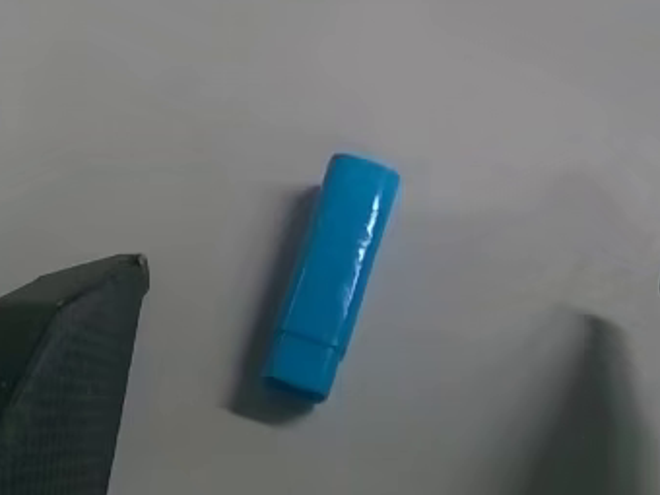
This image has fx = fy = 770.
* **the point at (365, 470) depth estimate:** 9.6cm
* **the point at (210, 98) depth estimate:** 11.5cm
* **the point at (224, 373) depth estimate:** 10.0cm
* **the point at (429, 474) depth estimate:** 9.6cm
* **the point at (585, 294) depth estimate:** 10.9cm
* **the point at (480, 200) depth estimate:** 11.2cm
